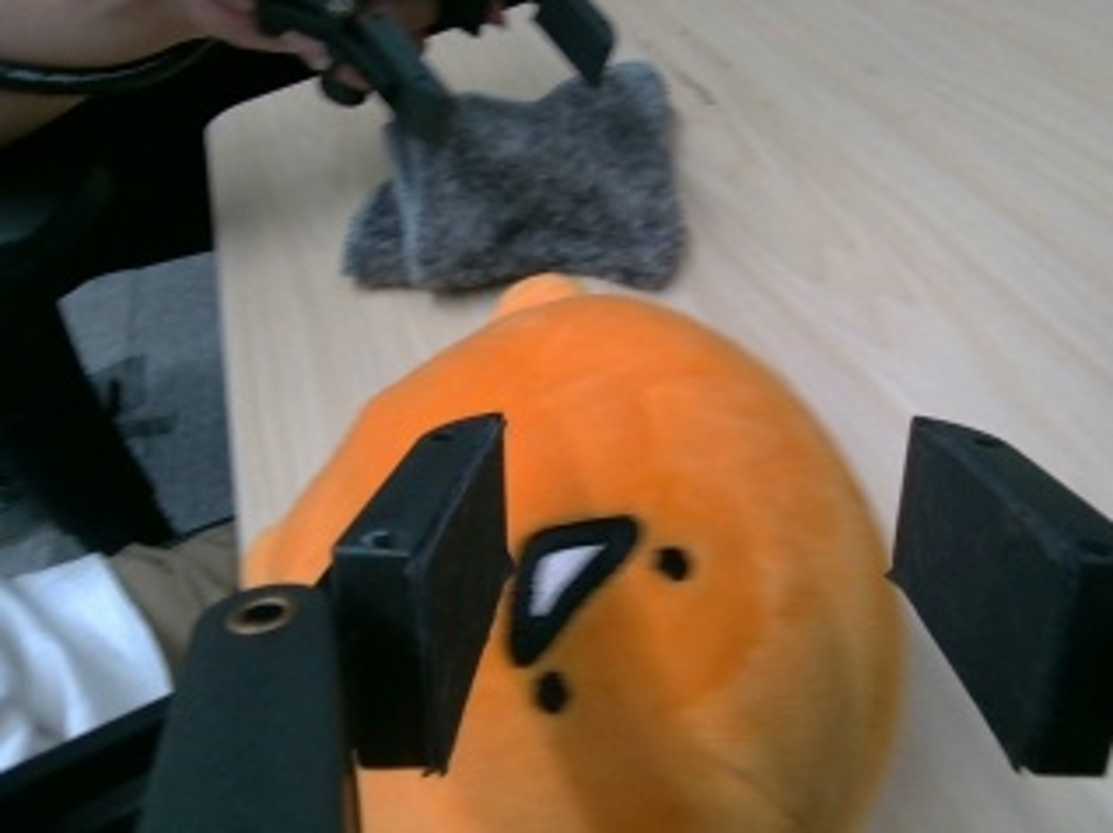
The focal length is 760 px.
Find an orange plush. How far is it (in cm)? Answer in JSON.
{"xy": [684, 705], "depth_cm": 10.8}
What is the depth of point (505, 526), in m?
0.118
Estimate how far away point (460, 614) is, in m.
0.078
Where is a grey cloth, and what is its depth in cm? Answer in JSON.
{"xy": [540, 190], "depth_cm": 31.2}
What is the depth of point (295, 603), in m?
0.067
